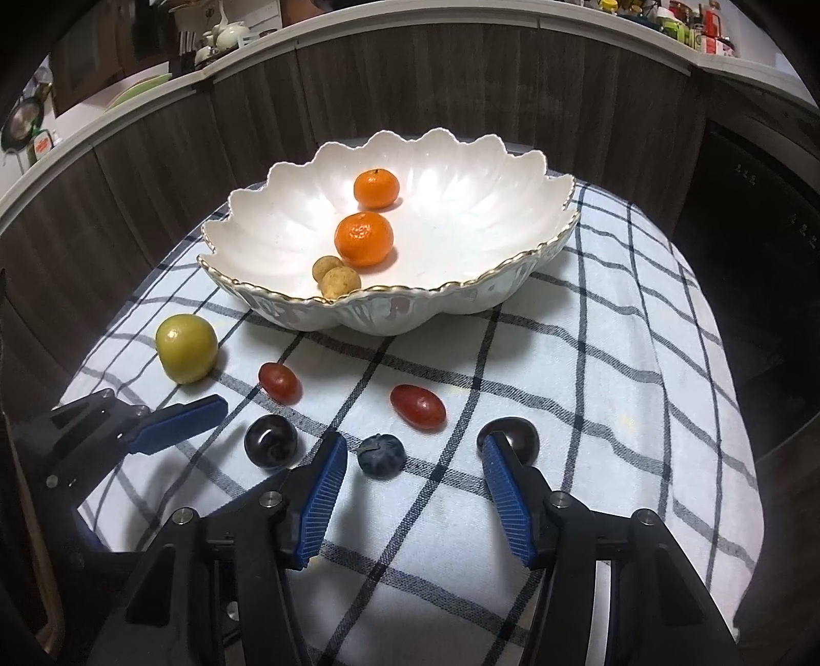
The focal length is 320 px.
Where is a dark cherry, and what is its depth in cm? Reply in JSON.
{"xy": [270, 441], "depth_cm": 13.4}
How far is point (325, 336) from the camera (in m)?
0.200
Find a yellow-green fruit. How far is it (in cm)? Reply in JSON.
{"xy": [186, 349], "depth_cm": 15.9}
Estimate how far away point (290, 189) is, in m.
0.272
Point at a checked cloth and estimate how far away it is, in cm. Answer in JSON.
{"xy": [590, 410], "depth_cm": 14.6}
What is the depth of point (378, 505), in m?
0.131
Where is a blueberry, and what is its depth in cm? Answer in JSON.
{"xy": [381, 455], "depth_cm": 13.5}
